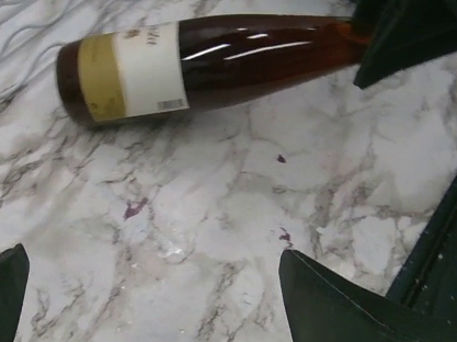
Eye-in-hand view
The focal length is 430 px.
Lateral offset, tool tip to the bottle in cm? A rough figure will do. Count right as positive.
+3
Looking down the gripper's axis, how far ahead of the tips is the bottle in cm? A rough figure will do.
21
